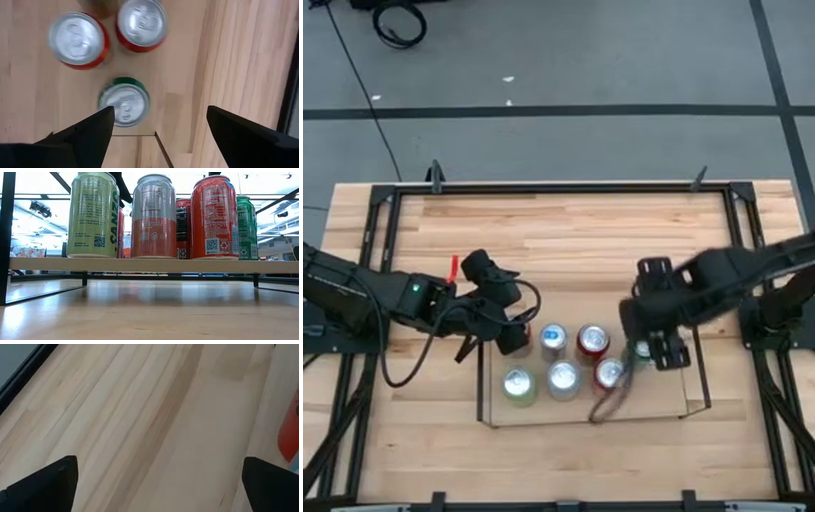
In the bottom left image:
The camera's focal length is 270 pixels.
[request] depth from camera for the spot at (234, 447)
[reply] 0.33 m
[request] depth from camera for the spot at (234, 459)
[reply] 0.32 m
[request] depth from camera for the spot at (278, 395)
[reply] 0.31 m
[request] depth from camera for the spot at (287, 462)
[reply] 0.26 m
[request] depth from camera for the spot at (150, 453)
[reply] 0.35 m
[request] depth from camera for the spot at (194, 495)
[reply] 0.31 m
